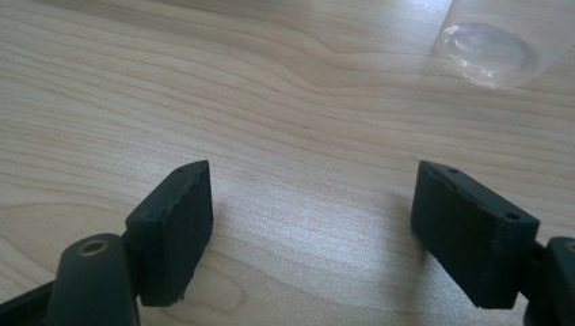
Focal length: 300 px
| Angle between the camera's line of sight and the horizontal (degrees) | 61 deg |
